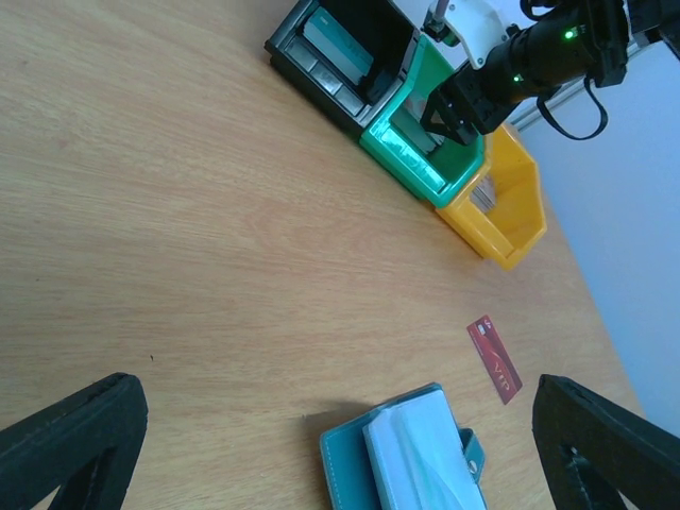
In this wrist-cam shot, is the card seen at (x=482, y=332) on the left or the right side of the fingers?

Right, as far as I can tell.

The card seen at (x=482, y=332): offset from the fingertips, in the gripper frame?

Go 0.153 m to the right, 0.202 m down and 0.297 m forward.

